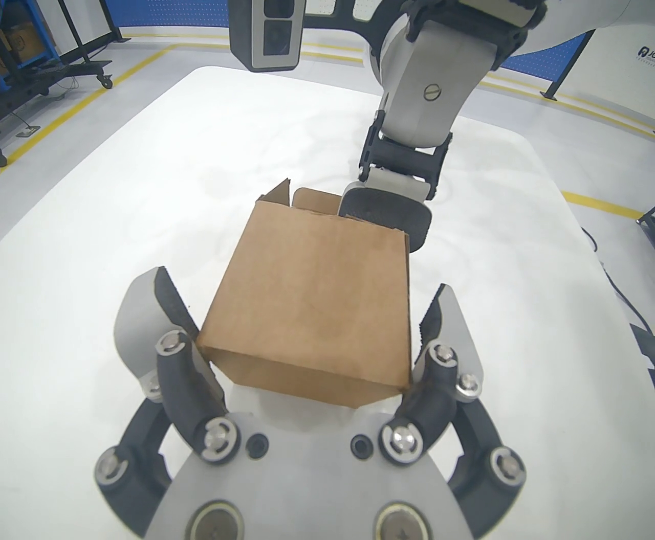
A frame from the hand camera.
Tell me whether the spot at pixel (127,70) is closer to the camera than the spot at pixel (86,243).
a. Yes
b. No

b

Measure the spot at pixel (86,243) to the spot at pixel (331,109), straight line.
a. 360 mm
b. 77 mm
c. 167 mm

a

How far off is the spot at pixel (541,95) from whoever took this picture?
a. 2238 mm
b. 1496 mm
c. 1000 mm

a

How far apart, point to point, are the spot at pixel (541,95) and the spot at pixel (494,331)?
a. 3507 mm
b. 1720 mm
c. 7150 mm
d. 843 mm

a

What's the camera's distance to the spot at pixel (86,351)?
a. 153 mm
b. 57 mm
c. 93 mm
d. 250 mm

a

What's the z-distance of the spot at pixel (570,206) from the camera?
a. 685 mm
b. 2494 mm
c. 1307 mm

c

